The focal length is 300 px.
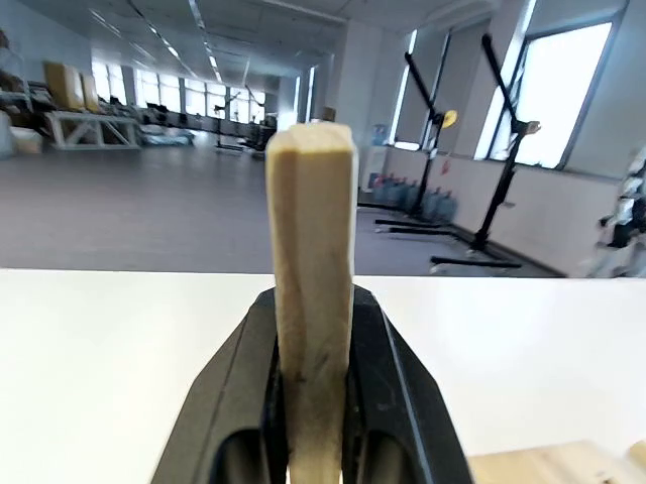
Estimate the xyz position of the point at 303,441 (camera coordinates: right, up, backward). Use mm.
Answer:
(-4, -40, -69)

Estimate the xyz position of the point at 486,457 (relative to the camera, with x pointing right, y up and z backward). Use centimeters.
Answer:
(12.4, -14.8, -23.4)

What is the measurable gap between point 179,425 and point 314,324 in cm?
3.0

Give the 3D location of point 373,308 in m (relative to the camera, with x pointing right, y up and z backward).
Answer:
(0.013, -0.011, -0.078)

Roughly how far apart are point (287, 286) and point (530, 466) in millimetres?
283

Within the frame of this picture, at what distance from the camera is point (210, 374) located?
2.48 inches

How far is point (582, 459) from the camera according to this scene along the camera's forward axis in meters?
0.24

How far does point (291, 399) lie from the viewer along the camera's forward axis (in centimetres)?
6.5

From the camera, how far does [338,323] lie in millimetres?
60

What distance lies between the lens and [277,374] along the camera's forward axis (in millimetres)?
63

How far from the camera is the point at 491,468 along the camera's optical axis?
227 mm

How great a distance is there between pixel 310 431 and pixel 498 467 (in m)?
0.24

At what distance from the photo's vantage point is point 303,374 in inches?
2.49

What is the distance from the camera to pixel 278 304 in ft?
0.20

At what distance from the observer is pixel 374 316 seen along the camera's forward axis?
2.98 inches
